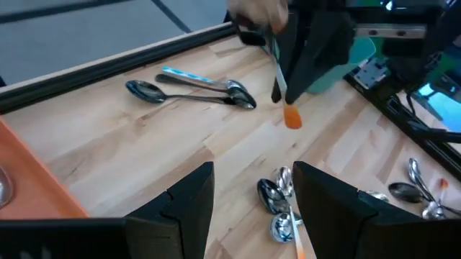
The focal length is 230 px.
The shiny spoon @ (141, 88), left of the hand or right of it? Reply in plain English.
In this image, the shiny spoon @ (141, 88) sits on the gripper's left.
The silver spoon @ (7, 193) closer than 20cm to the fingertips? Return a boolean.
False
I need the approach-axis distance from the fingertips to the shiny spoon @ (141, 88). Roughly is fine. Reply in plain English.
Measured along the approach axis, the fingertips are short of the shiny spoon @ (141, 88) by 29cm.
